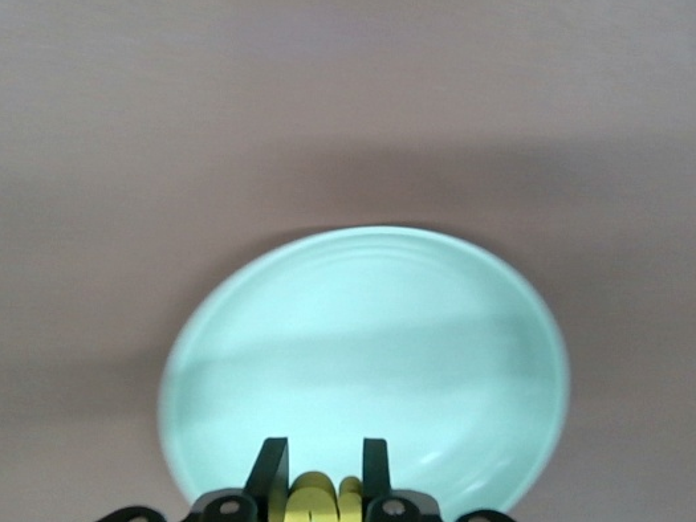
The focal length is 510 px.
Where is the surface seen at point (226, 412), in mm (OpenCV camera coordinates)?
(-62, 78, 260)

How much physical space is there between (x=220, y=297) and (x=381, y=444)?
0.346 feet

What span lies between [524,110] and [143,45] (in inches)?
6.61

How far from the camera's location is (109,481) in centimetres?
27.8

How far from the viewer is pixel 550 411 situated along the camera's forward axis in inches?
10.33

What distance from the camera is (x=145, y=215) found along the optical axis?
236 millimetres

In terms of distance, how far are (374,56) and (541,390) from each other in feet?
0.606

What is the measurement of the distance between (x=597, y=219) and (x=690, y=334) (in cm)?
9.6

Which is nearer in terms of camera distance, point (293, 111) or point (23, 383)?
point (293, 111)

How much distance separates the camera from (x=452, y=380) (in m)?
0.272

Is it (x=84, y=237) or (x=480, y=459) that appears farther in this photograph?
(x=480, y=459)

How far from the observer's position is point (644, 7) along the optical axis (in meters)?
0.228

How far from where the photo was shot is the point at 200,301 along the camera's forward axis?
0.251 m

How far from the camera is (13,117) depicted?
0.220 meters

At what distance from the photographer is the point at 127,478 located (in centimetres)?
27.8

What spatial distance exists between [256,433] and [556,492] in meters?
0.190

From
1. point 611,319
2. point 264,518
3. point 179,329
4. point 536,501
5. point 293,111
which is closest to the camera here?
point 264,518

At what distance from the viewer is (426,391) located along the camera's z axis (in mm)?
273

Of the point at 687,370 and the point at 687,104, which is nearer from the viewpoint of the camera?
the point at 687,104

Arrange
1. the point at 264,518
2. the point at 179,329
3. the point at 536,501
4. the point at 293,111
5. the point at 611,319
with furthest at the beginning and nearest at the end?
the point at 536,501 > the point at 611,319 > the point at 179,329 > the point at 293,111 > the point at 264,518

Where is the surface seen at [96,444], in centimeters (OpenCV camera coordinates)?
(-13.4, 9.7, 27.0)

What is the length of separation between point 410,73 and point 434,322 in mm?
120

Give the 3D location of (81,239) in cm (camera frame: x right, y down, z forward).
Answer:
(-12.2, -1.0, 23.7)
